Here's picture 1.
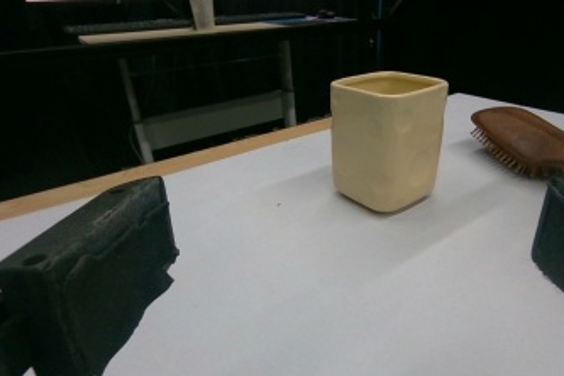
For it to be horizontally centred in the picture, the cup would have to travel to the left.
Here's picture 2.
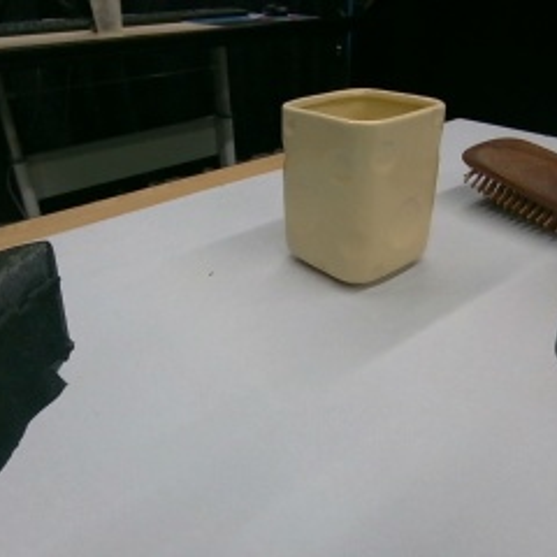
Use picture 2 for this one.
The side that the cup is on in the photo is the right.
